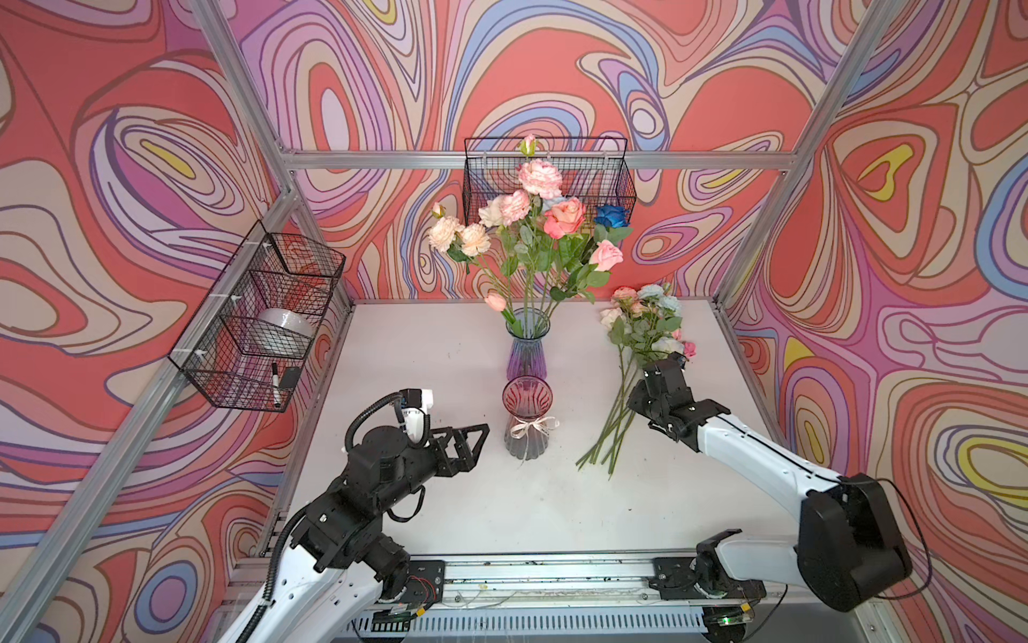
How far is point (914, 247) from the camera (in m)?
0.668
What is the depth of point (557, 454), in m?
0.919
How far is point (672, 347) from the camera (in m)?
1.039
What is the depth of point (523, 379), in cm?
80.7
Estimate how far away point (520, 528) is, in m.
0.821
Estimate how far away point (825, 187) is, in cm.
86.8
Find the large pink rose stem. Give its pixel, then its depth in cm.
(561, 224), 73.5 cm
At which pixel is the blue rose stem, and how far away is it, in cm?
(611, 223), 79.4 cm
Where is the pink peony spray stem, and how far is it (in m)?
(536, 179), 0.660 m
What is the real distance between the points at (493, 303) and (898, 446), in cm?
77.8
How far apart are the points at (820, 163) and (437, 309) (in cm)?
105.2
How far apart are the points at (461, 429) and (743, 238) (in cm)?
99.7
